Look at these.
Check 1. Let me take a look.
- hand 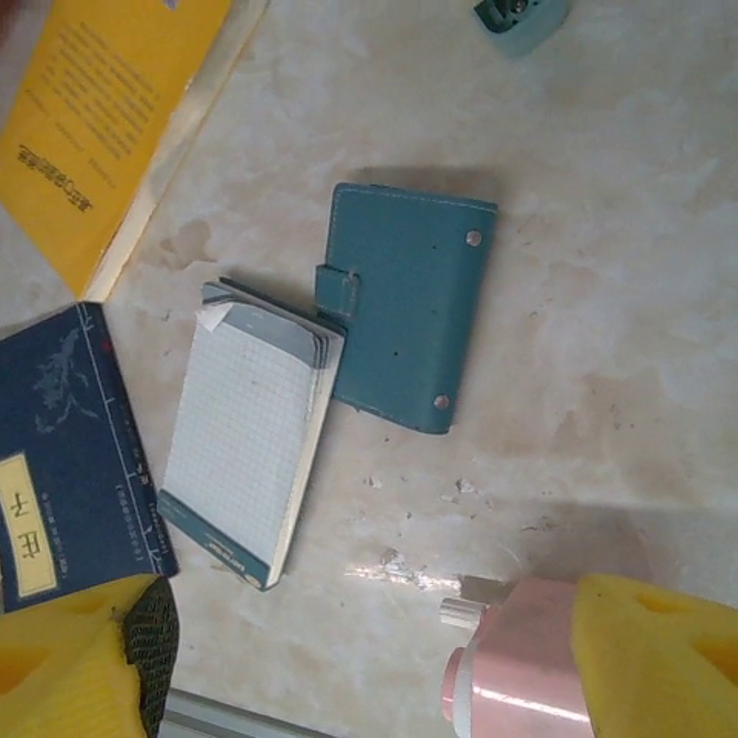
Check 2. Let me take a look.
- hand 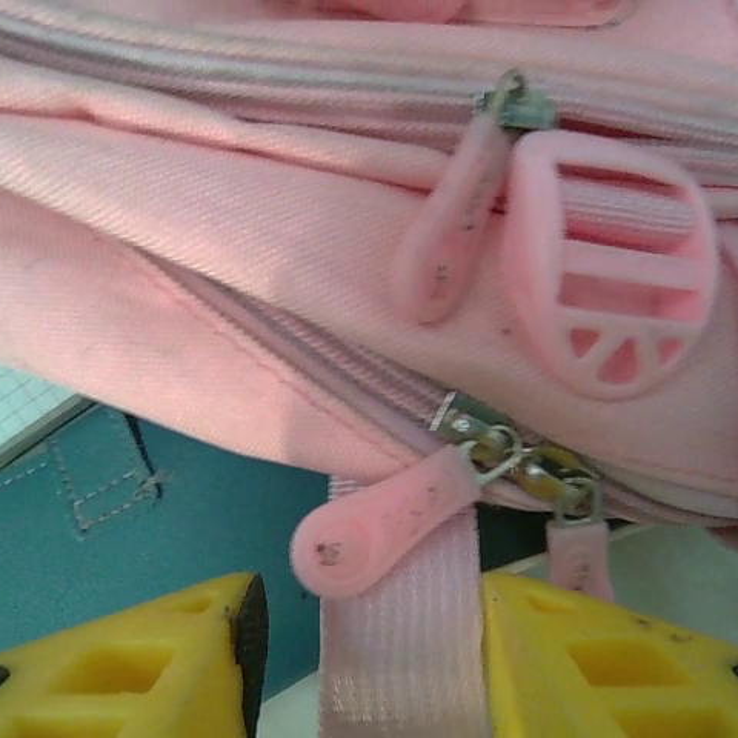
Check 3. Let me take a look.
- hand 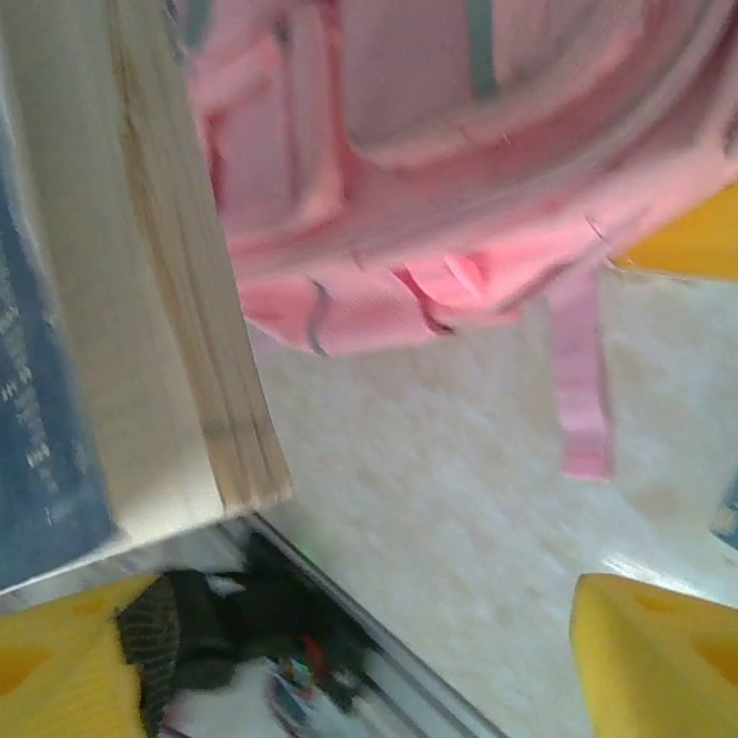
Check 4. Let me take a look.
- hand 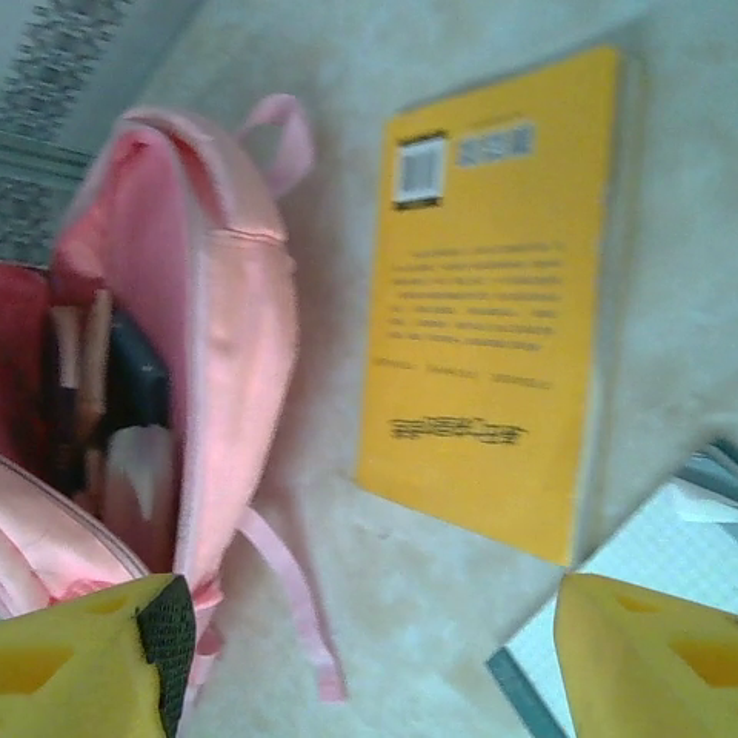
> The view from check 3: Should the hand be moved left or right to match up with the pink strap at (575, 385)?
I'm going with right.
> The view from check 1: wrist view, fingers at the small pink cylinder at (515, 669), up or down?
Down in the wrist-cam view.
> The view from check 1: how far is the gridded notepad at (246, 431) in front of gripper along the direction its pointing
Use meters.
0.212m more.
